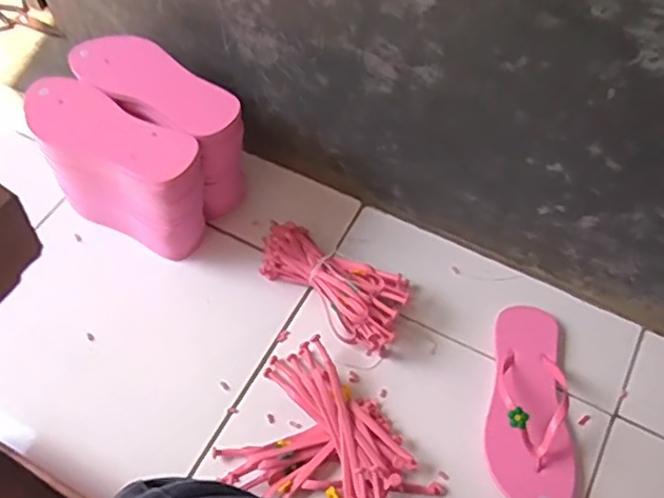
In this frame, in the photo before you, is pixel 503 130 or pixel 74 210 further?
pixel 74 210

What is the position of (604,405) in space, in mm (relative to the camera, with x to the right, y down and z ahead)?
(316, 182, 759)

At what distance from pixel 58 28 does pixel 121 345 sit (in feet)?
1.715

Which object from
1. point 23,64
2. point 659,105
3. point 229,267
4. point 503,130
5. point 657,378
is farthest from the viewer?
point 23,64

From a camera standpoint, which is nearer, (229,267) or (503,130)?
(503,130)

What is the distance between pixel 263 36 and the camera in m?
0.772

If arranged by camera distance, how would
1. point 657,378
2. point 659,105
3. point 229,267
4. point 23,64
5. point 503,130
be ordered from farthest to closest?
1. point 23,64
2. point 229,267
3. point 657,378
4. point 503,130
5. point 659,105

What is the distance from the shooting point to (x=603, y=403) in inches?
29.91

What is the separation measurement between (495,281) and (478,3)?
0.375 m

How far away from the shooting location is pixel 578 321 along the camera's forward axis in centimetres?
81.4

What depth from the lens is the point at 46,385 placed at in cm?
76.4

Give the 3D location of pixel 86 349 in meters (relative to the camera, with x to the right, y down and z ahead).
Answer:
(-0.307, 0.125, 0.805)

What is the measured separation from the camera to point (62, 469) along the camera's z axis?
27.58 inches

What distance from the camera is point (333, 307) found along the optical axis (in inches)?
31.84

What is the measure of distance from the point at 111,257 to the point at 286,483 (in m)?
0.390

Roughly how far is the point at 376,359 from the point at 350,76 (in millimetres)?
341

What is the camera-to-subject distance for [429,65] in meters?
0.679

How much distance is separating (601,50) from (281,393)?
50.5 cm

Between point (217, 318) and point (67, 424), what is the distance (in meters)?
0.212

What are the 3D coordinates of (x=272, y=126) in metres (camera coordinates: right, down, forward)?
(-0.084, -0.170, 0.896)

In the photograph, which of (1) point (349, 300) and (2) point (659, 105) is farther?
(1) point (349, 300)

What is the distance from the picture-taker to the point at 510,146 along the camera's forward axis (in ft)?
2.312

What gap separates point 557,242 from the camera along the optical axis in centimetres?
78.8
